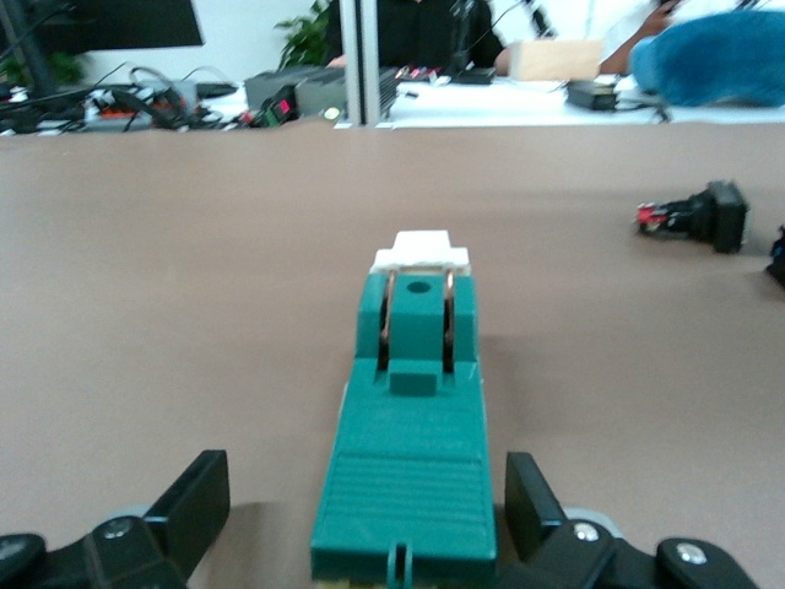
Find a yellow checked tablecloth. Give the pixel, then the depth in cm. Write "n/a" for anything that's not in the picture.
n/a
Point to a switch. Write "n/a" for anything that's not in the picture.
(412, 405)
